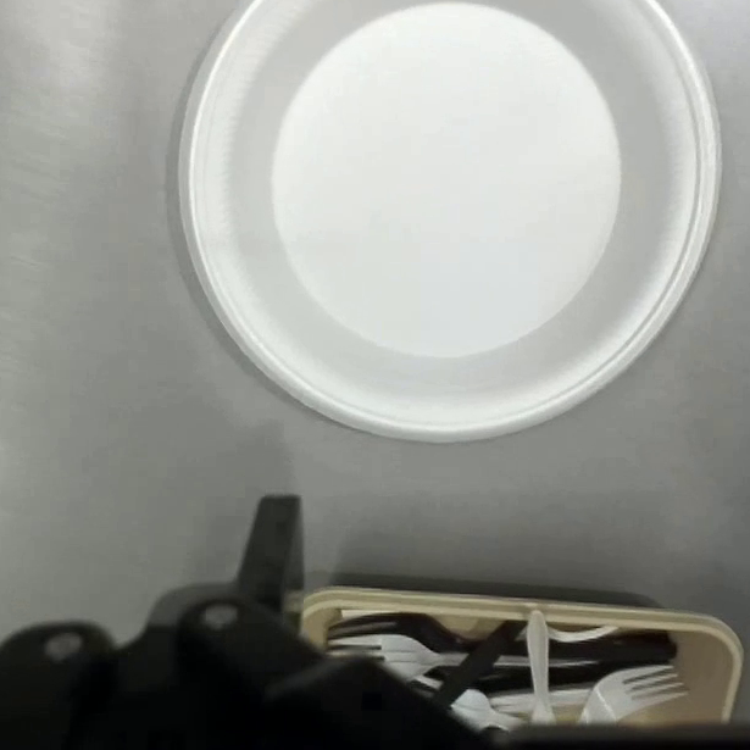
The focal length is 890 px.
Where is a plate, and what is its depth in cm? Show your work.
Pixel: (448, 176)
Edge pixels: (179, 205), (714, 205)
Apparent size = 714 - 179 = 535 px
Real size ≈ 22.8 cm
Depth = focal length · real size / apparent size = 890 · 22.8 / 535 = 37.9 cm
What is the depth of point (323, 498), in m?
0.453
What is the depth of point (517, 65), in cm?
38.0
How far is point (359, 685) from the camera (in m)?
0.094
